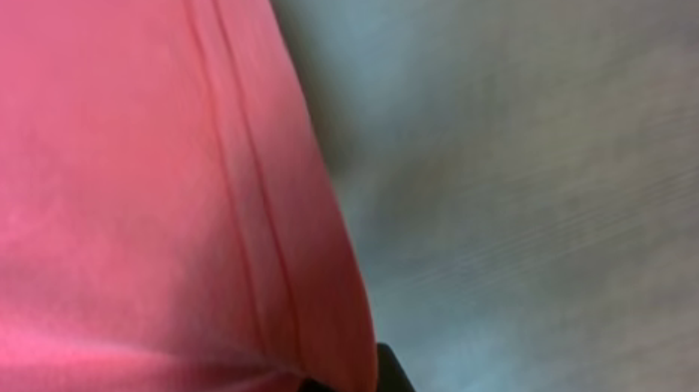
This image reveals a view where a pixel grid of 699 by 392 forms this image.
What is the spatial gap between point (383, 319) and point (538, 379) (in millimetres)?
118

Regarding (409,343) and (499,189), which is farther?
(409,343)

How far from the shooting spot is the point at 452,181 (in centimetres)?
31.2

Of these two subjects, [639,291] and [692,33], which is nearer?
[692,33]

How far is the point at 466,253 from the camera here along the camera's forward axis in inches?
12.65

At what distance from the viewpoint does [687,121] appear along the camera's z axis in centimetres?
30.0

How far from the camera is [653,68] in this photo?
29.4 centimetres

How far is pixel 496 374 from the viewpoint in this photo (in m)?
0.338

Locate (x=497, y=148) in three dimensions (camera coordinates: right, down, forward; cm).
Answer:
(9.4, -3.0, 30.7)

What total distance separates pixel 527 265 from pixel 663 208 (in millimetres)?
95

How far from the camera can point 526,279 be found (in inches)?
12.75

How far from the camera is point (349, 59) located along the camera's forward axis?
11.72 inches

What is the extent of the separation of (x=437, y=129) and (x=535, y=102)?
63 mm

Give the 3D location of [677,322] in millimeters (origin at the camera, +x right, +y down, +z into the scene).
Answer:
(225, 87, 328)

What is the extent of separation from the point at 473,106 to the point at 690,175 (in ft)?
0.487

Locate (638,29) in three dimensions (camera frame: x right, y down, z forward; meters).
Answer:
(0.176, -0.102, 0.290)

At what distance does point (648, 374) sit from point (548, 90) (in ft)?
0.698

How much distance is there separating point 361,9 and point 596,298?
0.245 m

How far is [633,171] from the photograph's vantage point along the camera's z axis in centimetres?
30.8

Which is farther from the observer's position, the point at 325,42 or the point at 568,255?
the point at 568,255

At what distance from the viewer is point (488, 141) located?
0.306m
